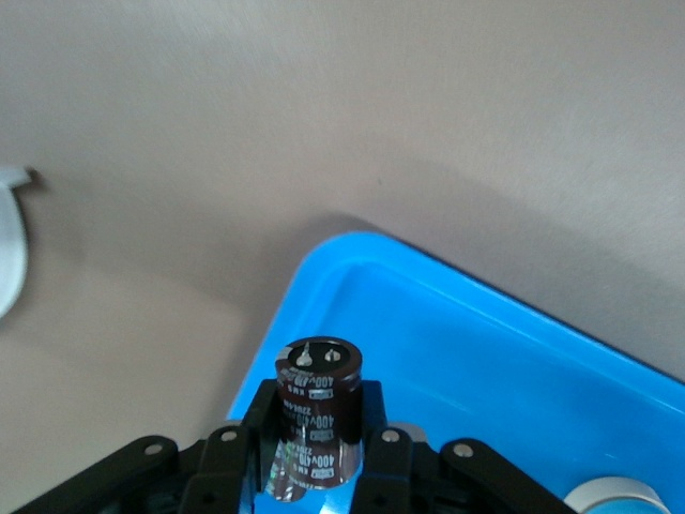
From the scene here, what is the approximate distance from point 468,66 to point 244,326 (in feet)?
0.630

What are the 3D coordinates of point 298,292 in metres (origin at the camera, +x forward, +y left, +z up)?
(0.225, 0.026, -0.017)

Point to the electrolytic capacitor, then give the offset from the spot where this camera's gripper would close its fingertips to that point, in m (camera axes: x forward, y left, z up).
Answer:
(317, 412), offset (-0.030, -0.001, 0.013)

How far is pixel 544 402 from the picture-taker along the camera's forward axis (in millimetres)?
252

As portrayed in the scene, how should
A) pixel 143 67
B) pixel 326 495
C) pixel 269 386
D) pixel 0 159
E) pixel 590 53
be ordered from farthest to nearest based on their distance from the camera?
pixel 326 495, pixel 0 159, pixel 143 67, pixel 590 53, pixel 269 386

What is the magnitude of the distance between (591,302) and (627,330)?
2.8 cm

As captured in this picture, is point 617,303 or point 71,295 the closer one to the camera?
point 617,303

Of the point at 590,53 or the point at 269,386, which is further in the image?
the point at 590,53

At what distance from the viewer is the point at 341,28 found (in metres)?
0.203

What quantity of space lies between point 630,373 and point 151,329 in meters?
0.280

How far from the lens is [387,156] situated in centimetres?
21.9

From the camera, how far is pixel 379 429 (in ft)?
0.400

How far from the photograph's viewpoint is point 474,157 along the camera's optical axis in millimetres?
214

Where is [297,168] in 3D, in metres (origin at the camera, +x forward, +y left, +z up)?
(0.226, 0.027, 0.051)

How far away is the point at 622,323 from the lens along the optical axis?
9.17 inches

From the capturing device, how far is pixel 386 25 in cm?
20.0

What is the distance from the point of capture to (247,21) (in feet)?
0.677

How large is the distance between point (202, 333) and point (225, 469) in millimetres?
177
